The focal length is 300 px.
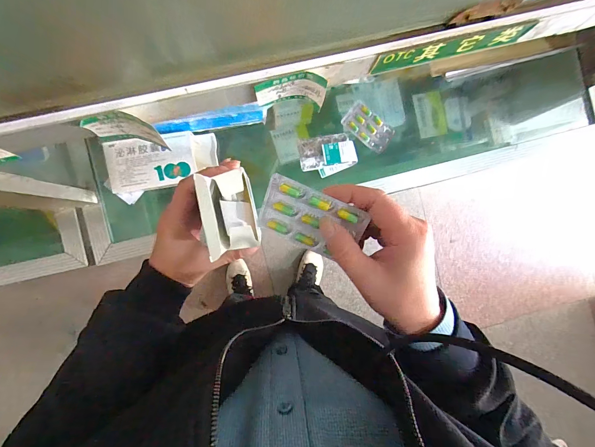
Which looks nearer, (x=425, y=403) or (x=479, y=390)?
(x=425, y=403)

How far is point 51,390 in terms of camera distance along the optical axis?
29.0cm

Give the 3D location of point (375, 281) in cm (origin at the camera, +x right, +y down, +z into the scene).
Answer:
(6.2, 4.6, 23.9)

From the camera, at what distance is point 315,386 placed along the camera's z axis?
0.843 feet

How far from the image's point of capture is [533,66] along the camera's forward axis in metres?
0.660

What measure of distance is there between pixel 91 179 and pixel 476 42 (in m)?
0.571

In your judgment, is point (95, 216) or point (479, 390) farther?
point (95, 216)

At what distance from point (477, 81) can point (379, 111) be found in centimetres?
26.2

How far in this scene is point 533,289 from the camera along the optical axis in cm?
153.9

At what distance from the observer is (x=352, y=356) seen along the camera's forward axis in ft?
1.047

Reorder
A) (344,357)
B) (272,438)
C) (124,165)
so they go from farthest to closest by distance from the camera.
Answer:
(124,165)
(344,357)
(272,438)

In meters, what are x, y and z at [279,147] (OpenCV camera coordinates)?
(-0.045, -0.190, 0.751)

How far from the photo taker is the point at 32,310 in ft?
4.160

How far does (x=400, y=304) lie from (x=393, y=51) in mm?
201

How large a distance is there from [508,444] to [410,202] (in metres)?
1.253

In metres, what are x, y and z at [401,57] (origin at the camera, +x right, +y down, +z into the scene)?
(0.086, -0.135, 0.246)

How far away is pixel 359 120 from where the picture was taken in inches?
21.56

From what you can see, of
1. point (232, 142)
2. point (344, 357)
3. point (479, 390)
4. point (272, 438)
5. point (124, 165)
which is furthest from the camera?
point (232, 142)

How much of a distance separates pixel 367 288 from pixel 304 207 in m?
0.086

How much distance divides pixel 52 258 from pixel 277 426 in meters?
0.526

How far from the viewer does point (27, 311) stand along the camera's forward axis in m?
1.262

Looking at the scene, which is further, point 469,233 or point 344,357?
point 469,233

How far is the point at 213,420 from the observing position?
17.9 cm
